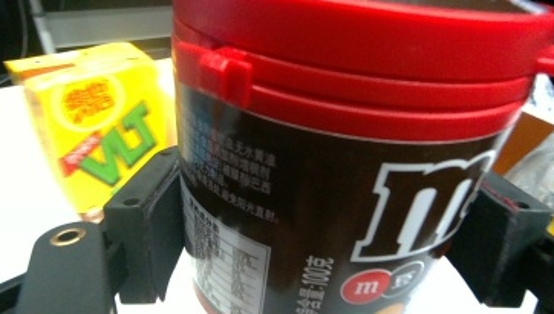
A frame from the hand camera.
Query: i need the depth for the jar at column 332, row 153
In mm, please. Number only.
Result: 45
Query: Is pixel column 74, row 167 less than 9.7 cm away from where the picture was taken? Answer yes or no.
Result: no
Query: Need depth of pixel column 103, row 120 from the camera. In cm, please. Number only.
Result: 18.1
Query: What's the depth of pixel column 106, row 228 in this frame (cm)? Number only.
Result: 6.8
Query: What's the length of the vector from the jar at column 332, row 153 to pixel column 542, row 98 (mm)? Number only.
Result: 396
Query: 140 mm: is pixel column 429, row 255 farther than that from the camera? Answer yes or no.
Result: no
